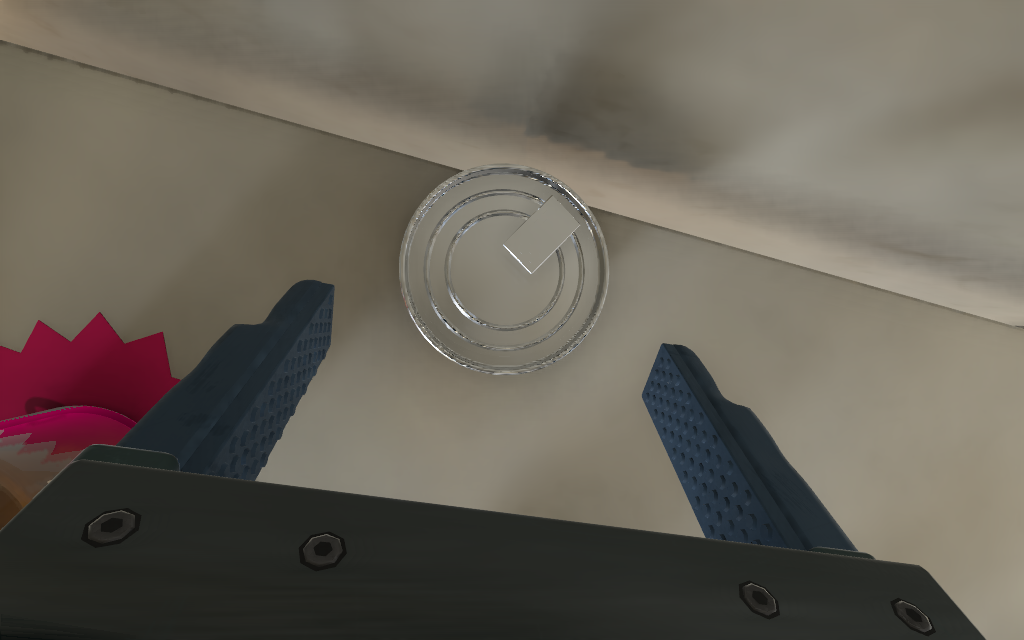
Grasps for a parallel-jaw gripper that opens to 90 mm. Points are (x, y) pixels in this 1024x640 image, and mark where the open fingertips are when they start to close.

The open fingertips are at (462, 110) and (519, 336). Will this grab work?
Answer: No

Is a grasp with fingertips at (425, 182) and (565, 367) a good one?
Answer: Yes

